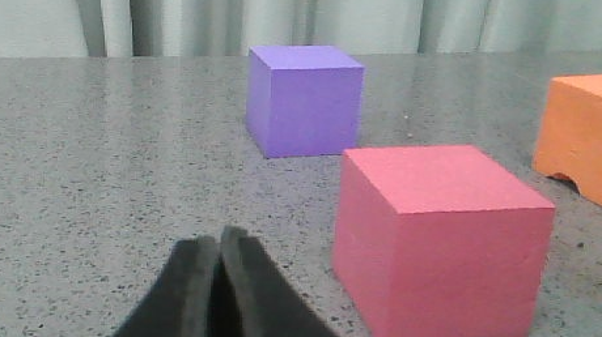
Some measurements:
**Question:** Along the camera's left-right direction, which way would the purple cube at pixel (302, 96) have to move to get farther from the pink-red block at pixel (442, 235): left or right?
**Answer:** Left

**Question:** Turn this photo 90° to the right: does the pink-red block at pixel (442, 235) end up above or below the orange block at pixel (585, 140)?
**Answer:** Above

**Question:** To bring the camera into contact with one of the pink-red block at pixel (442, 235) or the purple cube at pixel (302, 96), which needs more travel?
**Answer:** The purple cube

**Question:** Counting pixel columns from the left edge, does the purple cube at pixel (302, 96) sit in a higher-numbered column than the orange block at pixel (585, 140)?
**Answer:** No

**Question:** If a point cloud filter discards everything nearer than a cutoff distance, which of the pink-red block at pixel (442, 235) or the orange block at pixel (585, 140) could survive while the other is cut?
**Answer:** The orange block

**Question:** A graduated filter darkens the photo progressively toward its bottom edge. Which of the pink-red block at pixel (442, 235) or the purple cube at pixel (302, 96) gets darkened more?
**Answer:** The pink-red block

